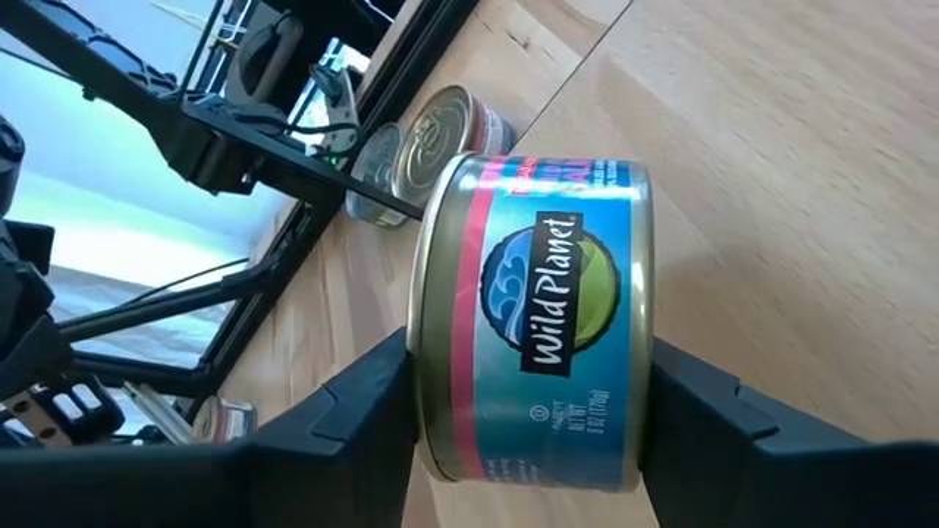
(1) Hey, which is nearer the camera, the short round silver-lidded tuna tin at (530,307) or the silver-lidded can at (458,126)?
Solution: The short round silver-lidded tuna tin
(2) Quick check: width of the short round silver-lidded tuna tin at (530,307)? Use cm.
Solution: Approximately 4.4 cm
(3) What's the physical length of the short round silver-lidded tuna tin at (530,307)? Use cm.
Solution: Approximately 6.7 cm
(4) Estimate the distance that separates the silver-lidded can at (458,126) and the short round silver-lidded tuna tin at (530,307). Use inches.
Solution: Approximately 9.0 in
